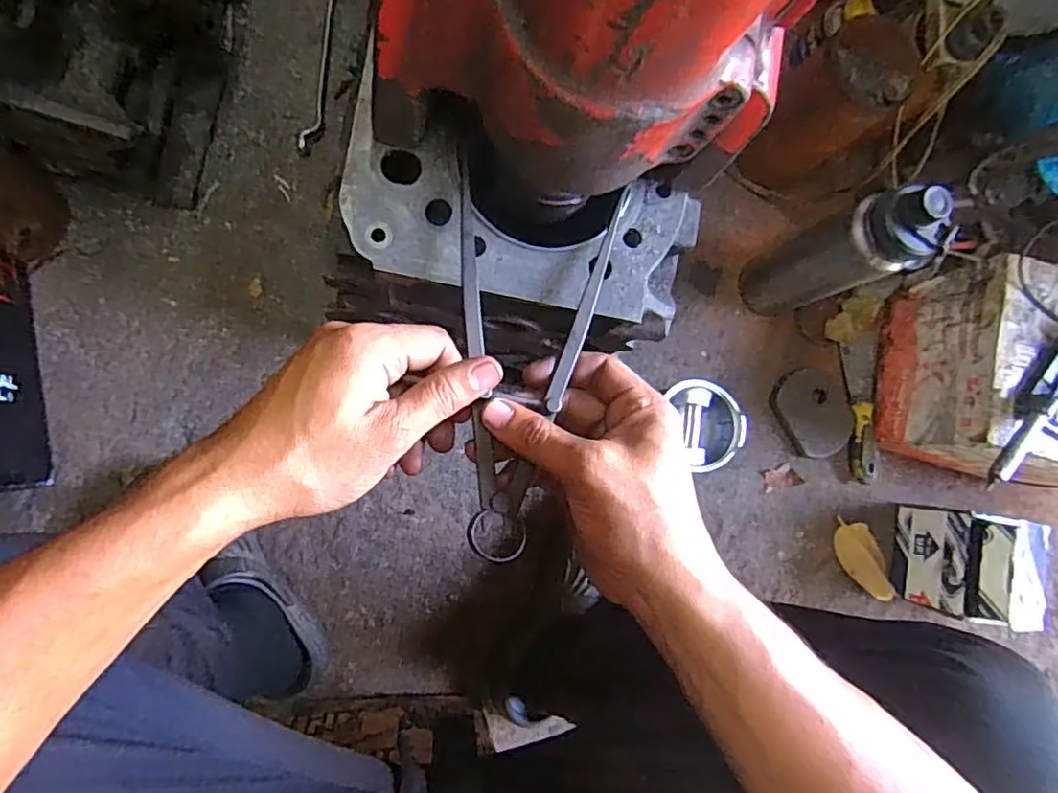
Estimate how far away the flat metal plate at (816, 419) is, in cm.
79.1
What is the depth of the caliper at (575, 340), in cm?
32.1
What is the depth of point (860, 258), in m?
0.639
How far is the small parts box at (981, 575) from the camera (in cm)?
74.9
